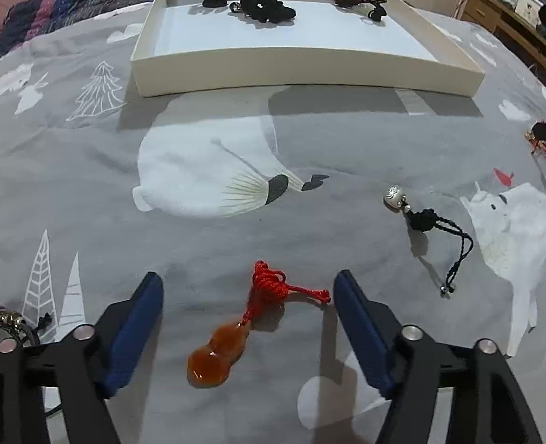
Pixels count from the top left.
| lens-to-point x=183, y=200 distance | 14.8 centimetres |
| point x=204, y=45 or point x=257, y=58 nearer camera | Point x=257, y=58 |
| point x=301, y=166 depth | 16.6 centimetres |
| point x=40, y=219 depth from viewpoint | 13.2 centimetres |
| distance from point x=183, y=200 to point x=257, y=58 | 11.1 centimetres |
